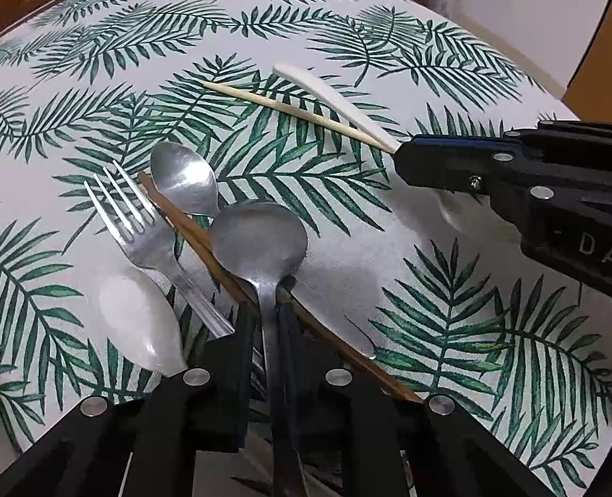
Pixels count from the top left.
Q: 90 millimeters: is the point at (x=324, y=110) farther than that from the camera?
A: Yes.
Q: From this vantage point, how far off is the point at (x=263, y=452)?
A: Estimated at 113 millimeters.
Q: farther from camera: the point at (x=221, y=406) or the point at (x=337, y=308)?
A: I'd go with the point at (x=337, y=308).
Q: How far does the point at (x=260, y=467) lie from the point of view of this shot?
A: About 110 millimeters from the camera.
